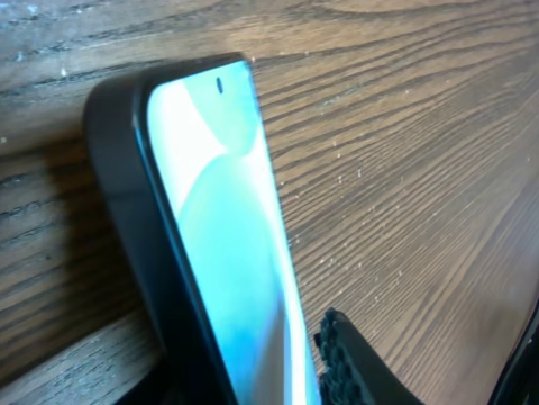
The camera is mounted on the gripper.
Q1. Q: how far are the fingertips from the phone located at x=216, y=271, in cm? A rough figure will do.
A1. 3 cm

